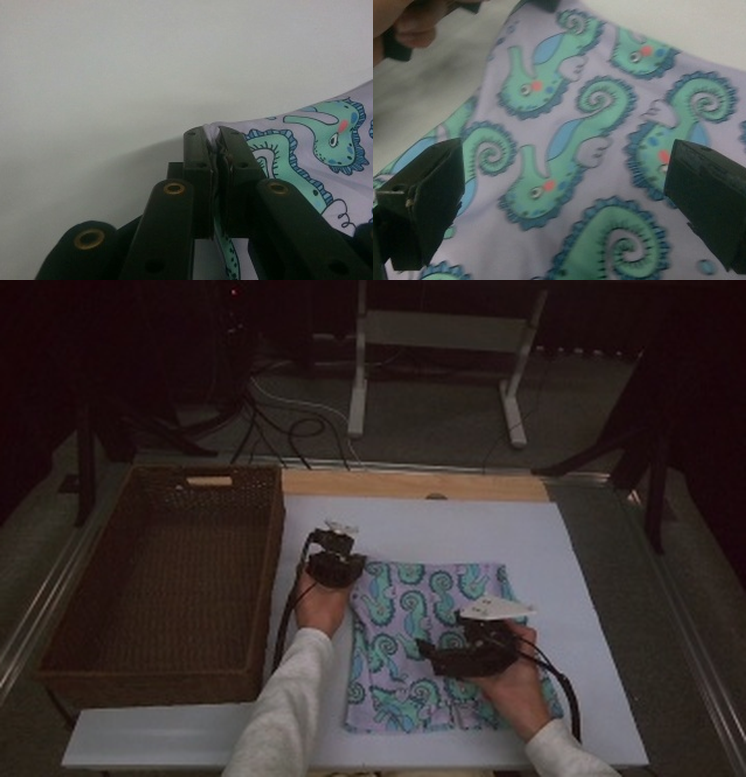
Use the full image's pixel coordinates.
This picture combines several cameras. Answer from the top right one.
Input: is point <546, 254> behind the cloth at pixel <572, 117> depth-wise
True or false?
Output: false
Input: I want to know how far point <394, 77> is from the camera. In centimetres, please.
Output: around 23.9 cm
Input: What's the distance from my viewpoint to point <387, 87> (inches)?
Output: around 9.1 in
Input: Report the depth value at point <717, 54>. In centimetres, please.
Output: around 23.1 cm
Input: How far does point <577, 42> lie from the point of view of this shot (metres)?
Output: around 0.217 m
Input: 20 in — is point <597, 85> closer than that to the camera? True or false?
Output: true
